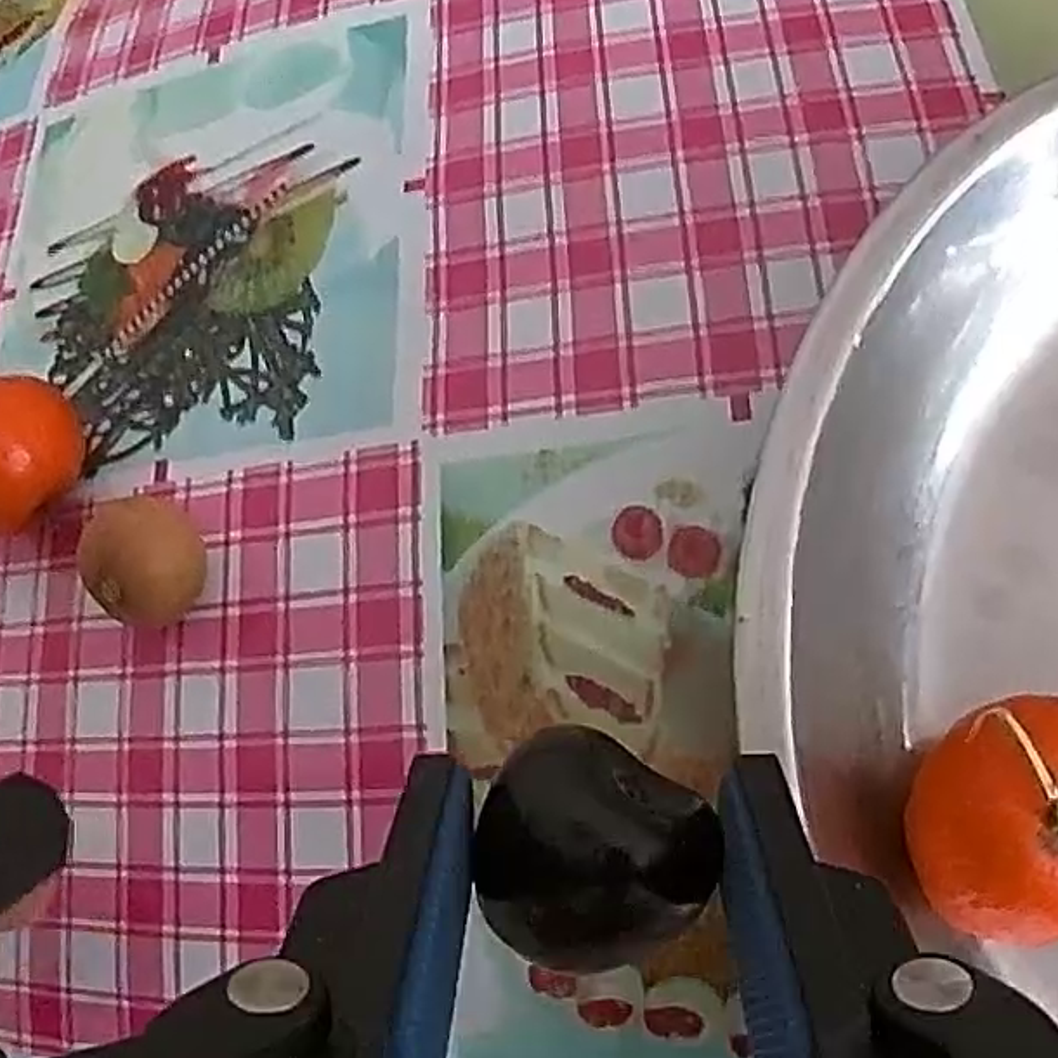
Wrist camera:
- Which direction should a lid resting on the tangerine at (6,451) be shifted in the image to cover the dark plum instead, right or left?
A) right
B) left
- A) right
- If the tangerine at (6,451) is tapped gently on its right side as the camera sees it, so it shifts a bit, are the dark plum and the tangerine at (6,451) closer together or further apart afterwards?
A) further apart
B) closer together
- A) further apart
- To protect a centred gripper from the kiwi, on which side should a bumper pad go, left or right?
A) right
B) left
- B) left
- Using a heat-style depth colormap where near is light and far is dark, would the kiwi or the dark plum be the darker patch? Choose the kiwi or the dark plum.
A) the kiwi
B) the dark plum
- A) the kiwi
